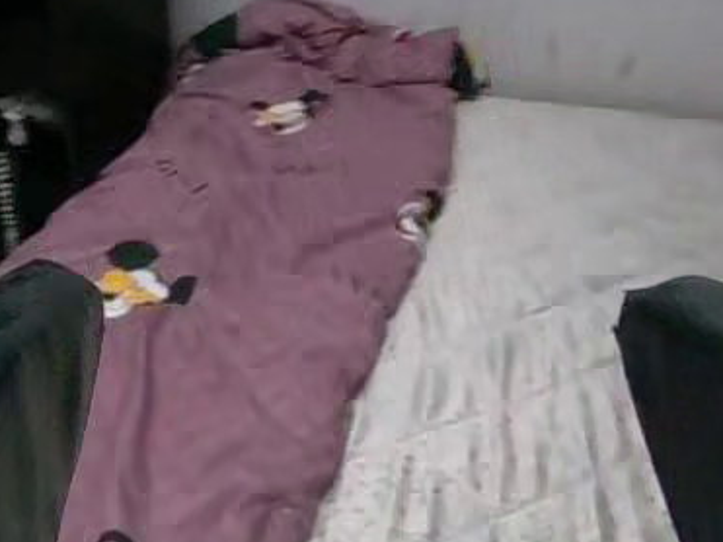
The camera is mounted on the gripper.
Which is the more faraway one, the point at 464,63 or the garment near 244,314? The point at 464,63 is more distant.
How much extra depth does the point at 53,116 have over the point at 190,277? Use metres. It's 0.384 m deeper.
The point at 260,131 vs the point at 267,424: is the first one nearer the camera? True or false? False
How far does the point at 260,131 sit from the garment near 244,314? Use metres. It's about 0.416 m.
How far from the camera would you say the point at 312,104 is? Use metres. It's 1.134 m away.
